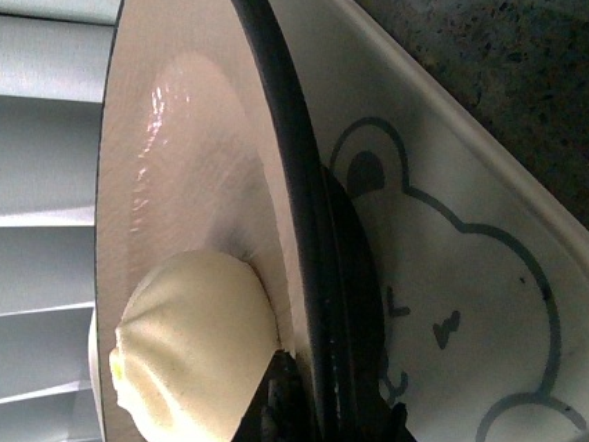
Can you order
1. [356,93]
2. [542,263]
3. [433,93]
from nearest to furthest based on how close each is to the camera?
1. [542,263]
2. [433,93]
3. [356,93]

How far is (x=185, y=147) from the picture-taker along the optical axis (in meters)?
0.20

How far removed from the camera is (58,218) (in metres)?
0.42

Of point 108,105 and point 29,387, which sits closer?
point 108,105

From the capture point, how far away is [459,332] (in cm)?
12.5

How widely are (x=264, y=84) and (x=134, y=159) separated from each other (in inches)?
6.60

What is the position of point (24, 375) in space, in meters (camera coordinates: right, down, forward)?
(-0.293, 0.167, 0.568)

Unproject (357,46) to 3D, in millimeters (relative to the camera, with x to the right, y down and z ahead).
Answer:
(17, -49, 159)

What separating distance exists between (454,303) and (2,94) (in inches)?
12.73

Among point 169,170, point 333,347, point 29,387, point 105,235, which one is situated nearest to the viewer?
point 333,347

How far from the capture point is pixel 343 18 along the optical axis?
16.5 centimetres

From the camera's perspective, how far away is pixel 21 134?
0.38m

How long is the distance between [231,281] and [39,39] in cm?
24.7

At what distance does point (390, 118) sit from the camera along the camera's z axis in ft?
0.48

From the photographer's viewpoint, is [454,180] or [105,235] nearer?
[454,180]

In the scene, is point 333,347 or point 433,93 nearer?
point 333,347

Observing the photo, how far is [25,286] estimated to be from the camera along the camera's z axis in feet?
1.55

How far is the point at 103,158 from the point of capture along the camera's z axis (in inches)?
9.83

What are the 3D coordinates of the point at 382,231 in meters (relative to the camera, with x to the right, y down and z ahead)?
(0.023, 0.003, 0.149)

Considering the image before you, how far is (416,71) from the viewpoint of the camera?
13.9 centimetres

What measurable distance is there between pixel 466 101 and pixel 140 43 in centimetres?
12.1

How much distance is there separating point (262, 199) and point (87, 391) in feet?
1.70

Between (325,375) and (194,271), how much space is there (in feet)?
0.28
